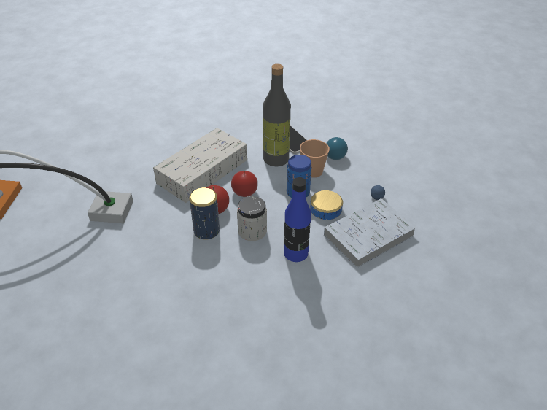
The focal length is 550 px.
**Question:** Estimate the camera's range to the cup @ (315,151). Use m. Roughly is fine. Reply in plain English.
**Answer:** About 1.6 metres from the camera.

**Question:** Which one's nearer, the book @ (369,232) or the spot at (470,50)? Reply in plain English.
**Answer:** The book @ (369,232) is closer.

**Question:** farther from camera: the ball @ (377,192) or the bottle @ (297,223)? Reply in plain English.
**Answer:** The ball.

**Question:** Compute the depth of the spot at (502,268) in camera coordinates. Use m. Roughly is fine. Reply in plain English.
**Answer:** Maybe 1.3 metres.

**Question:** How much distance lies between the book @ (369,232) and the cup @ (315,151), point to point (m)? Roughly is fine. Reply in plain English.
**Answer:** About 0.3 metres apart.

